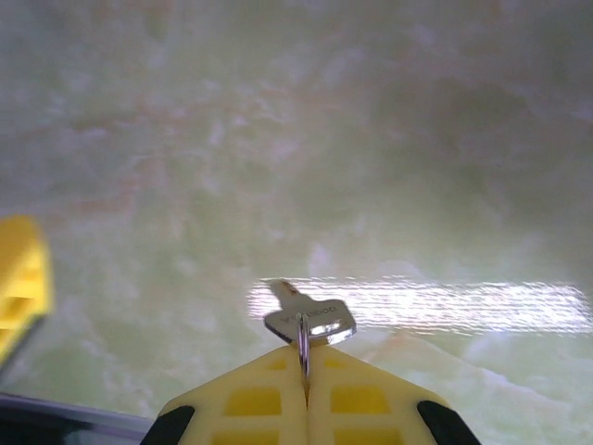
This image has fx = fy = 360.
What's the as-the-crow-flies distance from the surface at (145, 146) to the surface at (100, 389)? approx 18 cm
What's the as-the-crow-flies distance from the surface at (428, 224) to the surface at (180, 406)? approx 13 cm
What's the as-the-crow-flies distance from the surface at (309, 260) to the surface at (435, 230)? approx 6 cm
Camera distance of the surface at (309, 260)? The camera is 19 cm from the surface at (309, 260).
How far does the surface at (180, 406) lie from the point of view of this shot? 6 cm from the camera.
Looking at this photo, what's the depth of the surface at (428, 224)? Somewhere near 16 cm.
